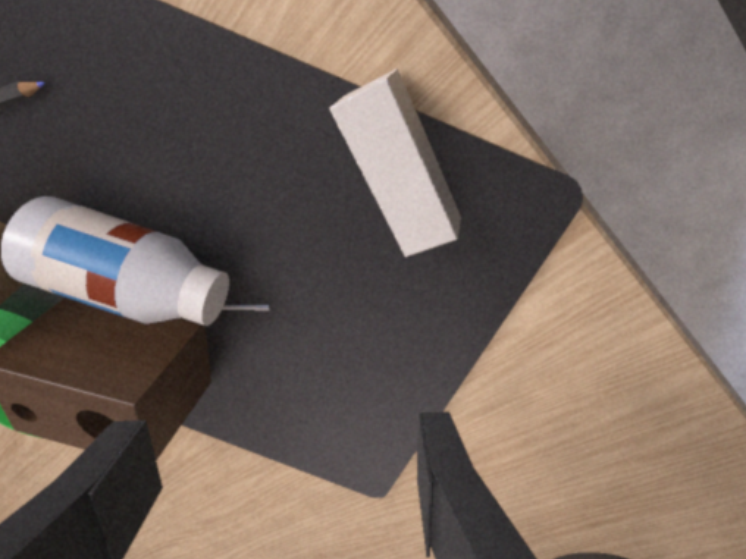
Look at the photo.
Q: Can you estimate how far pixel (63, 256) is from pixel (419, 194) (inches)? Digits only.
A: 6.9
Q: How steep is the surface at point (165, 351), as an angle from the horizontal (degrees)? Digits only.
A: 90
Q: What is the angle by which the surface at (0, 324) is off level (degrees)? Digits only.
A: 89
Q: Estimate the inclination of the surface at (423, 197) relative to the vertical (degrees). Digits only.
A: 90
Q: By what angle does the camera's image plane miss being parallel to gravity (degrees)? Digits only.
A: 55
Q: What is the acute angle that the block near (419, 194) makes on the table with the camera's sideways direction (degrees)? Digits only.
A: 62
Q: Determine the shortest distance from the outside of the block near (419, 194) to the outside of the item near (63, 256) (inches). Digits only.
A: 3.9
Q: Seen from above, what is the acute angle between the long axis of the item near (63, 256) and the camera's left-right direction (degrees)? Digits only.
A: 14
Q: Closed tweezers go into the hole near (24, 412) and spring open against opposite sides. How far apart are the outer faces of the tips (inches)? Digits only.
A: 0.6
